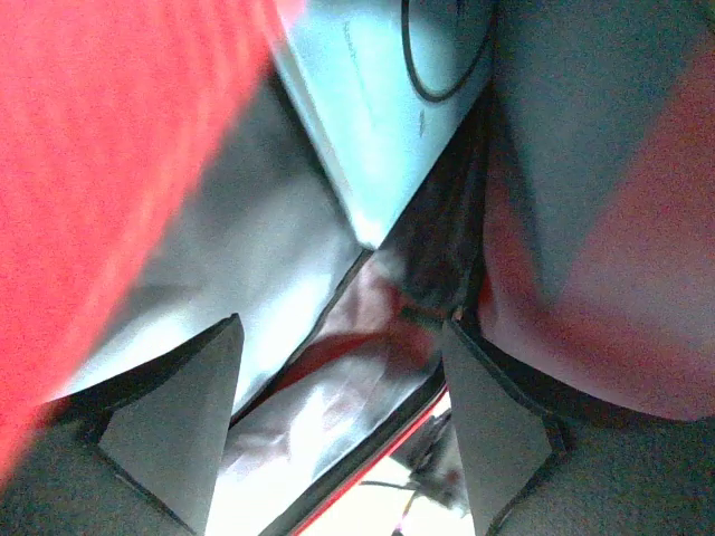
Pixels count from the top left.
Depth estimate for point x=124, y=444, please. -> 7.5 cm
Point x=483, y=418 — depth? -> 10.2 cm
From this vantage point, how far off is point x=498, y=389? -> 9.0 cm
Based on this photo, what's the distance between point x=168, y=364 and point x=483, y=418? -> 7.4 cm
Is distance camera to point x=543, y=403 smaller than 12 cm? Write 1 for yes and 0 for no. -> 1
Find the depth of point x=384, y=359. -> 29.1 cm
